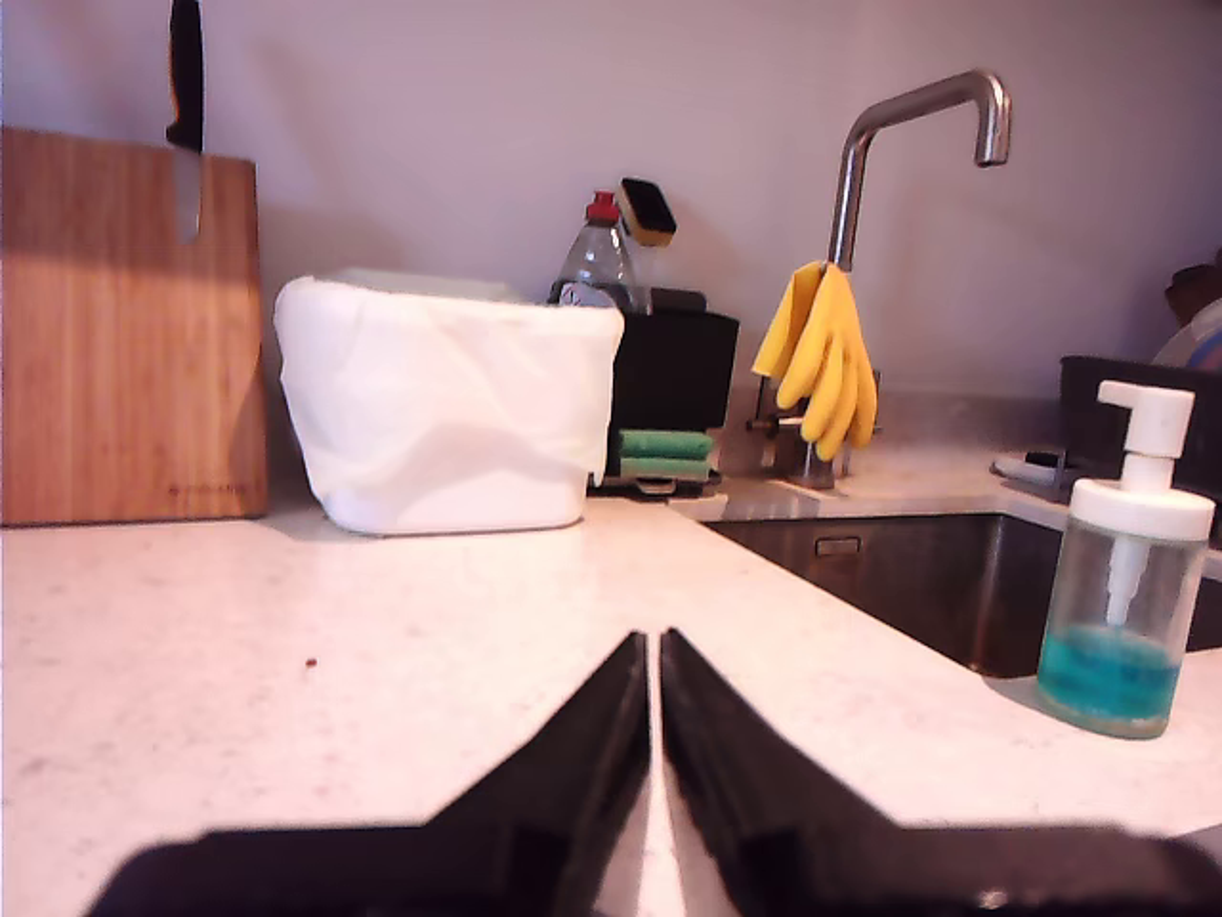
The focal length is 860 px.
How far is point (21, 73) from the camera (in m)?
0.669
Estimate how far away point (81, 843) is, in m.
0.274
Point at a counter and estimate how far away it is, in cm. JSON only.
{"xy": [289, 652], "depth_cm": 42.9}
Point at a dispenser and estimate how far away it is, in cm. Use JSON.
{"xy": [1127, 562], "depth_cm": 40.3}
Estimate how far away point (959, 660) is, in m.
1.007
